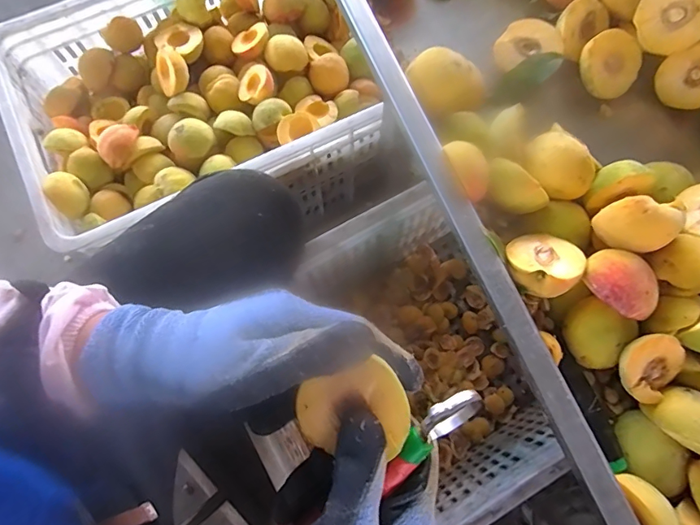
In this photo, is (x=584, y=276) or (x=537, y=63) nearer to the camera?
(x=584, y=276)

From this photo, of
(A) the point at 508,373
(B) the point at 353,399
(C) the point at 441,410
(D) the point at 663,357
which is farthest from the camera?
(A) the point at 508,373

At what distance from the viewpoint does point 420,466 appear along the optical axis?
0.241 m

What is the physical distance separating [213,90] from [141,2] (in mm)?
186

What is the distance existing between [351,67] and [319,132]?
183mm

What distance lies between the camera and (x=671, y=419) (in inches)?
12.81

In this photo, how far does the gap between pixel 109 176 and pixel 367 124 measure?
367 mm

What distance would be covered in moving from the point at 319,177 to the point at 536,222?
0.403 metres

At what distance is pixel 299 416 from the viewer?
243 mm

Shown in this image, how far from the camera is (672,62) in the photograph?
0.431m

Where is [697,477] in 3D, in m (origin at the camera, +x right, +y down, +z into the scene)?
(0.257, 0.159, 0.325)

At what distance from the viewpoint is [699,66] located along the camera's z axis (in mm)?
424

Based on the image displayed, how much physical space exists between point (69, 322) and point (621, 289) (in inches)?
14.15

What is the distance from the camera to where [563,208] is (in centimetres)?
39.3

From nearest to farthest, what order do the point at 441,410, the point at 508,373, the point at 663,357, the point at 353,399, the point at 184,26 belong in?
the point at 441,410 → the point at 353,399 → the point at 663,357 → the point at 184,26 → the point at 508,373

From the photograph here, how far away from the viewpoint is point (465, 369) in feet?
2.455

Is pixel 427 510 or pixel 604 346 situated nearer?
pixel 427 510

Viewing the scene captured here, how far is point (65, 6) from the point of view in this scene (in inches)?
26.25

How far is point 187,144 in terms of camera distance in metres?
0.627

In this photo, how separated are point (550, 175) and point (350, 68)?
438 mm

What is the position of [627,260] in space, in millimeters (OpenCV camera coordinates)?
(214, -2, 340)

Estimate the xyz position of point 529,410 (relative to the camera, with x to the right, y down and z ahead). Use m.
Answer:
(0.305, 0.250, 0.753)

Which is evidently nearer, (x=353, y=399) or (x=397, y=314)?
(x=353, y=399)
